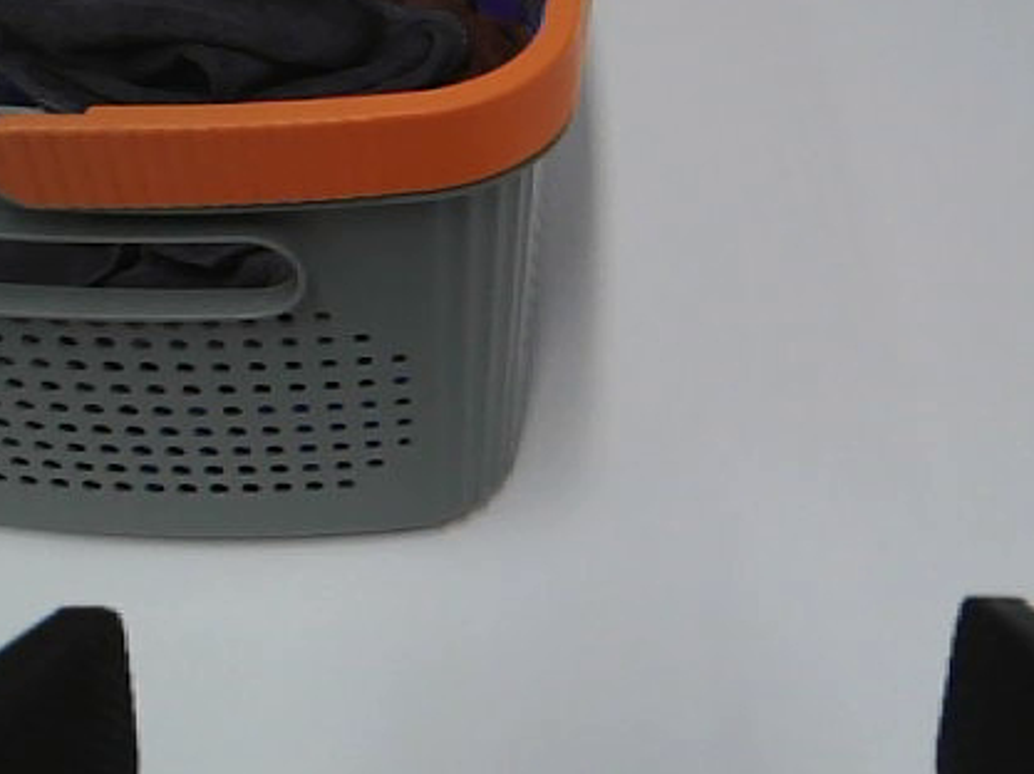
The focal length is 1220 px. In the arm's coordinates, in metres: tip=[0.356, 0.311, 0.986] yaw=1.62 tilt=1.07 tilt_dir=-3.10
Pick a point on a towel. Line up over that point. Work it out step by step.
Towel: at (182, 1)
Going straight down, the gripper lands: below the image
Gap right in the image ≈ -0.125 m
Gap up in the image ≈ 0.344 m
Image right, in the arm's axes = (cos(yaw), sin(yaw)) = (cos(1.62), sin(1.62)) = (-0.049, 0.999)
Image up, in the arm's axes = (-sin(yaw), cos(yaw)) = (-0.999, -0.049)
Move = gap right × image right + gap up × image up = -0.125 × (-0.049, 0.999) + 0.344 × (-0.999, -0.049) = (-0.338, -0.142) m
New position = tip + move = (0.356, 0.311) + (-0.338, -0.142) = (0.018, 0.169) m
Distance to move = √((-0.338)² + (-0.142)²) = 0.367 m
Lined up to begin with (within 0.02 m)? 0.367 ≥ 0.02, so no
